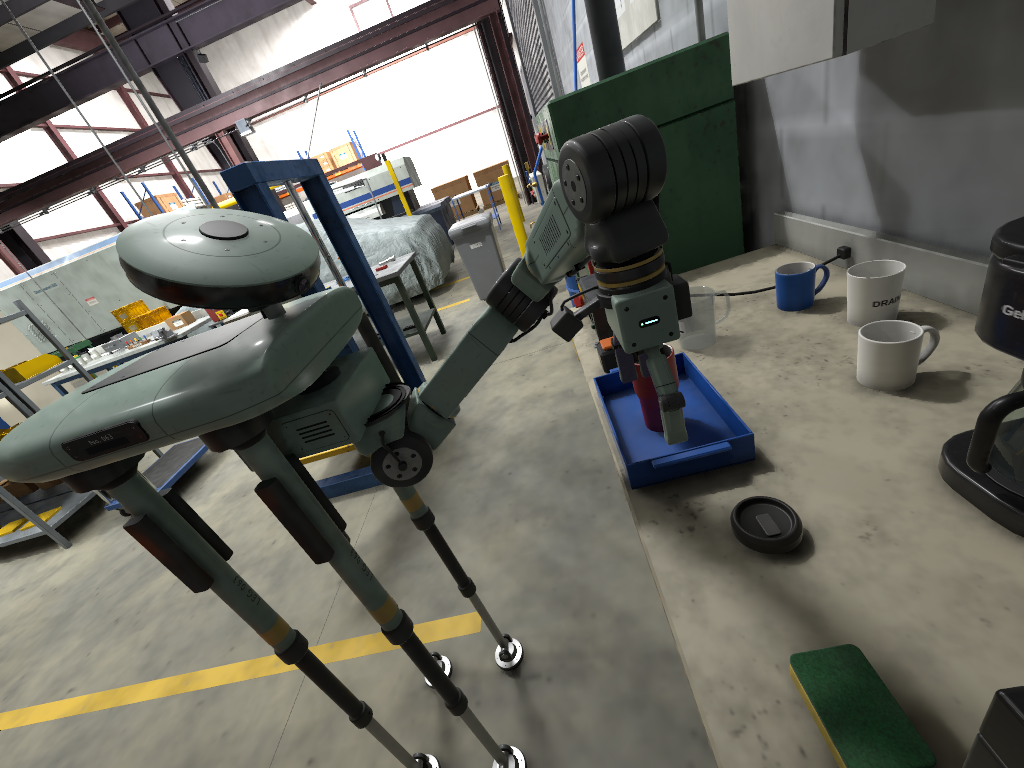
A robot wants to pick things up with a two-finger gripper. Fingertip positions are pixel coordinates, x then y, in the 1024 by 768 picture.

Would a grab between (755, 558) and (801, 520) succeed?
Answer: Yes

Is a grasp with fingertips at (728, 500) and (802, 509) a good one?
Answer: No

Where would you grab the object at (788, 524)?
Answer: [[727, 527], [806, 535]]

